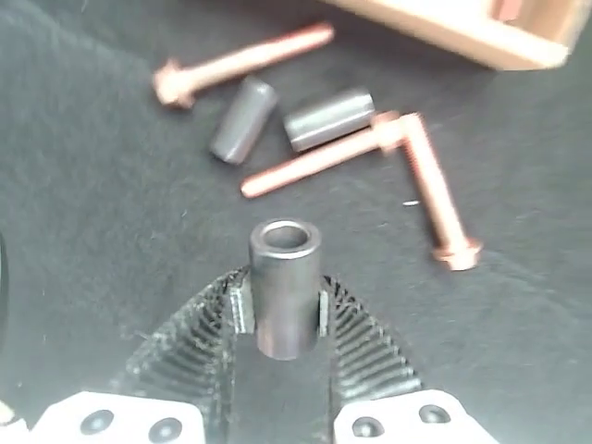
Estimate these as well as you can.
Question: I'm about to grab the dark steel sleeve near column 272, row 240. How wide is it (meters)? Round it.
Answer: About 0.02 meters.

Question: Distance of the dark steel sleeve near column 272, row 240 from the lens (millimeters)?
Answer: About 122 millimeters.

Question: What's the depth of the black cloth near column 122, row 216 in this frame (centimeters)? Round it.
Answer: About 21 centimeters.

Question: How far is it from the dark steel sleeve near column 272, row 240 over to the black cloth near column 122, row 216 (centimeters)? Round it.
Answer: About 12 centimeters.

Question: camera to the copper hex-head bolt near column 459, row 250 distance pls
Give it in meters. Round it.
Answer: About 0.20 meters.

